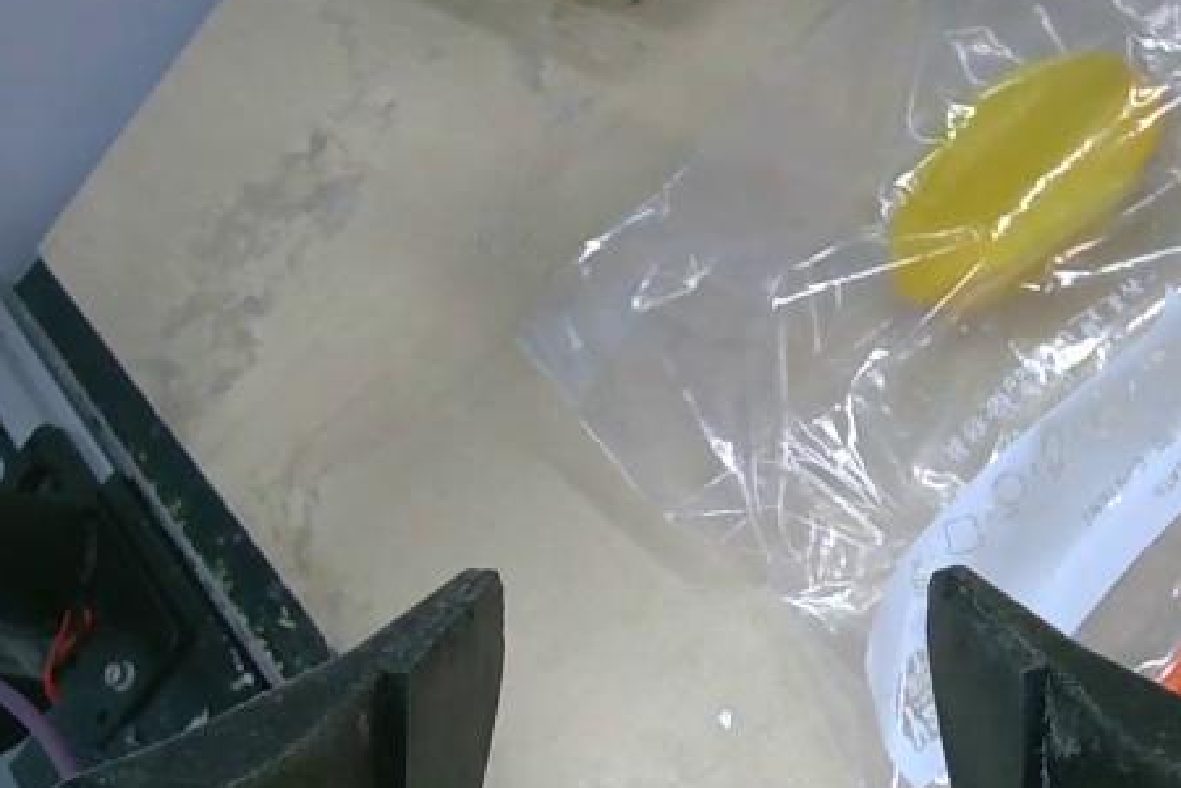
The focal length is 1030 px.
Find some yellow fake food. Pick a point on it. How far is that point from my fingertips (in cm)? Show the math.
Where the fingertips would meet: pixel (714, 586), depth: about 15.0 cm
Yellow fake food: pixel (1056, 142), depth: about 31.1 cm
Ahead = object depth - fingertip depth = 31.1 - 15.0 = 16.1 cm
Right of the fingertips: about 10.3 cm
Down from the fingertips: about -11.8 cm
Straight-line distance = sqrt(ahead^2 + right^2 + down^2) = sqrt(16.1^2 + 10.3^2 + (-11.8)^2) = 22.5 cm
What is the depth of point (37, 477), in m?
0.55
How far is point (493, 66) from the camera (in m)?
0.51
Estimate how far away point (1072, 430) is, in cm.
28.2
